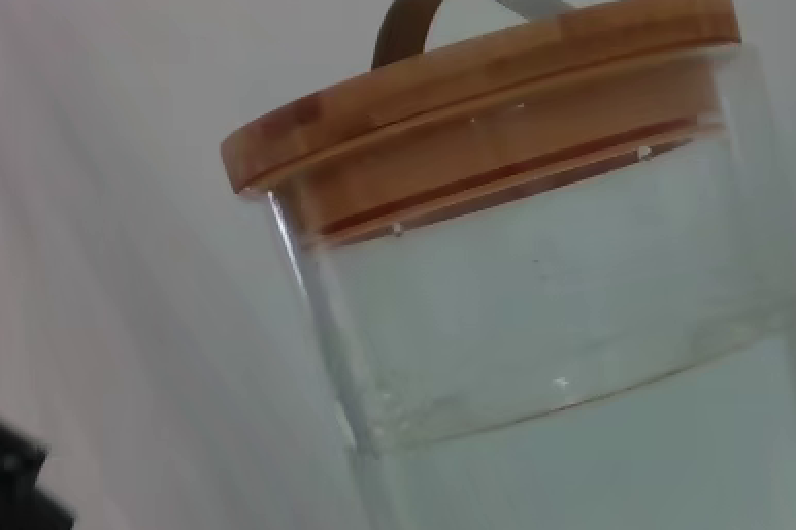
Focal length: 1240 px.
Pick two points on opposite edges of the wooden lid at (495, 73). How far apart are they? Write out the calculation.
Physical span ≈ 14.3 cm
Opposite edges: (223, 159), (730, 0)
Apparent span = √((730 - 223)² + (159 - 0)²) = 531 px
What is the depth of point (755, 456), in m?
0.341
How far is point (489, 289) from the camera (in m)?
0.326
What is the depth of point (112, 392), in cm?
115.0
